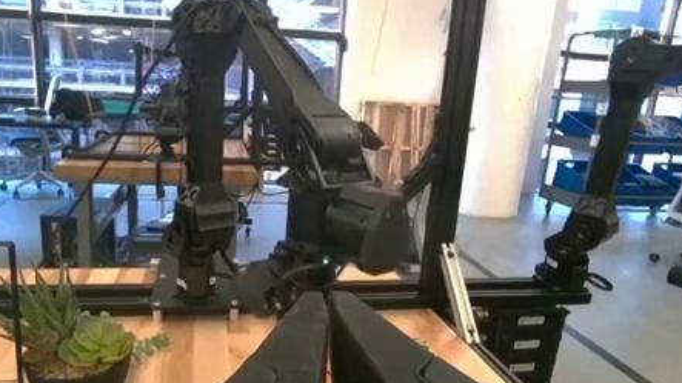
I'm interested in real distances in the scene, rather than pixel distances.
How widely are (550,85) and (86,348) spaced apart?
426.1cm

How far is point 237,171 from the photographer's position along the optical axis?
1986 mm

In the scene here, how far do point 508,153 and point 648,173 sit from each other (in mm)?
1236

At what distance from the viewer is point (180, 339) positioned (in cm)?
61.5

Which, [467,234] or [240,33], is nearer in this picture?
[240,33]

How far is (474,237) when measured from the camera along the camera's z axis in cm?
376.5

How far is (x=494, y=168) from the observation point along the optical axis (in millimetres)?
4064

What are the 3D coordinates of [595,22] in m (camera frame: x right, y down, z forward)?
(1.990, -1.329, 4.252)

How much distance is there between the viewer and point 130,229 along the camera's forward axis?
2.61 meters

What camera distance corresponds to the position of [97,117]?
9.683ft

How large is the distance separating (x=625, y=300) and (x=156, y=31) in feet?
11.63

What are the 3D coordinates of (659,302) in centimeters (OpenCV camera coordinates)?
(188.2, 66.5, 311.4)

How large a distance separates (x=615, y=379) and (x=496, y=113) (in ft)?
7.47

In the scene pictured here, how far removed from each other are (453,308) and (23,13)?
12.903 ft

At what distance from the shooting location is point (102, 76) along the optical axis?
11.773 feet

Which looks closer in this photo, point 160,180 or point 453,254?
point 453,254

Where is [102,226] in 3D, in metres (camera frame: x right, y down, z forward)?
(-1.069, 0.157, 2.127)

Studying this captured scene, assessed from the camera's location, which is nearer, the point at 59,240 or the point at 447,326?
the point at 447,326

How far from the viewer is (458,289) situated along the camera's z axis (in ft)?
2.41

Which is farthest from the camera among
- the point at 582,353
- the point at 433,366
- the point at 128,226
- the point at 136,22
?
the point at 136,22

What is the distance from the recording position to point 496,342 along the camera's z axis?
0.82 meters

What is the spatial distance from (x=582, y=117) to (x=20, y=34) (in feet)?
14.08

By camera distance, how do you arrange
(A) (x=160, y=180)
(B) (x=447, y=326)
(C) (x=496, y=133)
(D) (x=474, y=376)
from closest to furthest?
1. (D) (x=474, y=376)
2. (B) (x=447, y=326)
3. (A) (x=160, y=180)
4. (C) (x=496, y=133)
